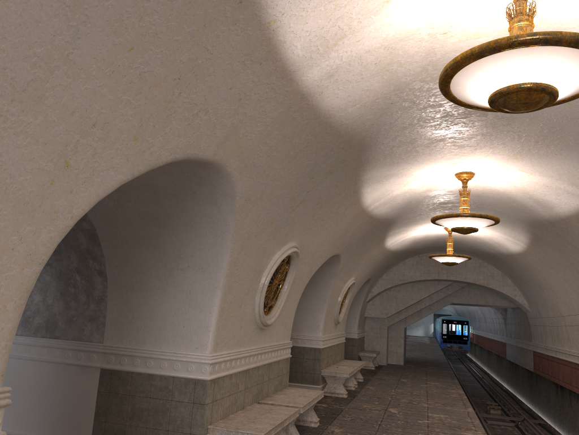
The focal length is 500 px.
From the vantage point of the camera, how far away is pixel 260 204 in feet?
17.1

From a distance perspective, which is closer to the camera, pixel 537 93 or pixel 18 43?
pixel 18 43

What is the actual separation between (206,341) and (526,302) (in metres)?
13.7

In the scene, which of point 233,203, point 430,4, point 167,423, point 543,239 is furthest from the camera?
point 543,239

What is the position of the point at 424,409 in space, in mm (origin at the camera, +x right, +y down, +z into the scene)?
(2644, 3763, 9829)

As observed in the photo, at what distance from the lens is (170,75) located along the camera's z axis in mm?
2953

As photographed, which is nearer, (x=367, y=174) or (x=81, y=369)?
(x=81, y=369)

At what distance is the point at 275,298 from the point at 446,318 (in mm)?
33380

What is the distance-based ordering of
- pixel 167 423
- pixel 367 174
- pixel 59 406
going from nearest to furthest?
1. pixel 167 423
2. pixel 59 406
3. pixel 367 174

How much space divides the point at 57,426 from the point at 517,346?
1792cm

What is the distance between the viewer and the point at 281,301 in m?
7.28

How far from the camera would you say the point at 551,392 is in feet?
47.4

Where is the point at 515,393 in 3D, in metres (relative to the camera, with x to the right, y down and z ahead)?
(9.04, 7.02, 20.06)

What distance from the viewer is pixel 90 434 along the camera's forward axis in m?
5.40

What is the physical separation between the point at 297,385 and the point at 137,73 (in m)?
9.26

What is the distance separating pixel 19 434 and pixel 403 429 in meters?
5.45

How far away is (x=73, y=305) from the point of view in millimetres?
5748

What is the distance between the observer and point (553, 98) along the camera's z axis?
304cm

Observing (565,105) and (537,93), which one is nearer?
(537,93)

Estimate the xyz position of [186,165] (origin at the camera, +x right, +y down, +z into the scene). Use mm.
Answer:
(-854, -428, 4149)

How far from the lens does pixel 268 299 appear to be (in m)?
6.85

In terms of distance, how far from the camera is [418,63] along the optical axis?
4358 mm

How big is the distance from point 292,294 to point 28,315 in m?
3.73
